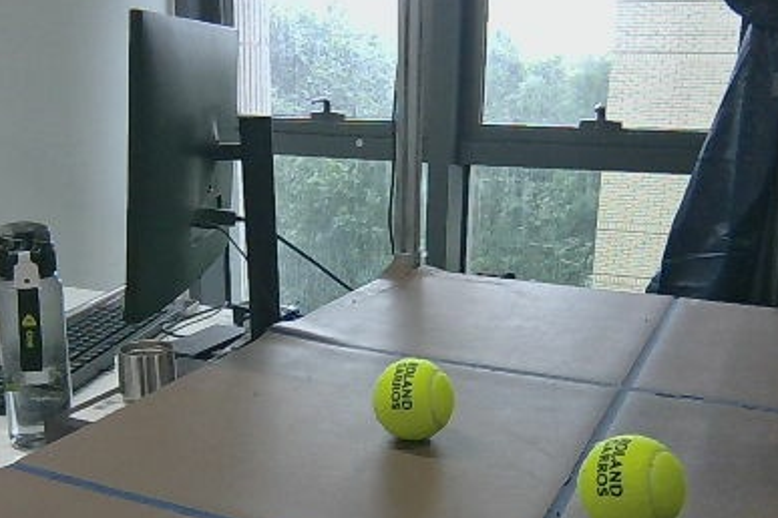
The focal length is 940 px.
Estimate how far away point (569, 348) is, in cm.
106.1
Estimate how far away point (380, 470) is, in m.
0.731
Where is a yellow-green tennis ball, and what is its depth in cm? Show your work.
Position in the image: (634, 478)
Endpoints: (579, 485), (684, 485)
Span in the image = 684 - 579 = 105 px
Physical span: about 6.6 cm
Depth = focal length * physical span / span in the image = 940 * 6.6 / 105 = 59.1 cm
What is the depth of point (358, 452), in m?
0.766
